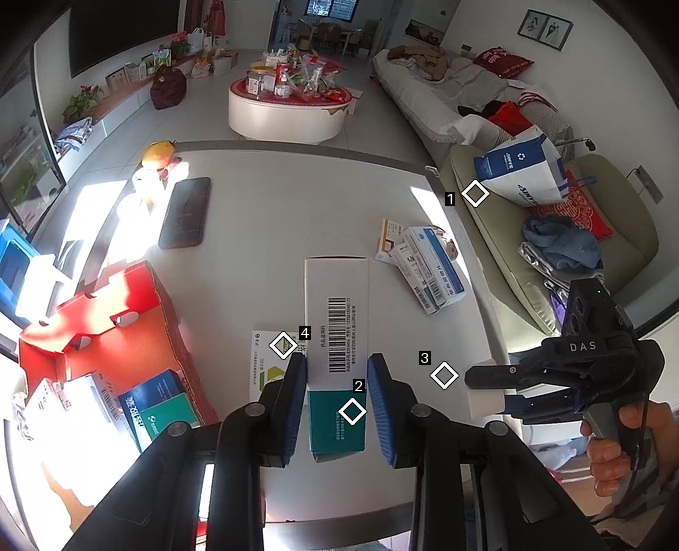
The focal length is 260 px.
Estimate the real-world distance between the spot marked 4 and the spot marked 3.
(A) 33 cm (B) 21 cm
(B)
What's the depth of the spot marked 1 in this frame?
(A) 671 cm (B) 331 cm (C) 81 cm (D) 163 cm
(C)
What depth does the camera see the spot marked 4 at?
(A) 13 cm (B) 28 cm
(B)
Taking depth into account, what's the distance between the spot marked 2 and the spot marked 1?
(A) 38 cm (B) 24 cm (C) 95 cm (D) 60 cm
(C)
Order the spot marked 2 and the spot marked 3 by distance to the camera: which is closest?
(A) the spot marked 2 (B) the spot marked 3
(A)
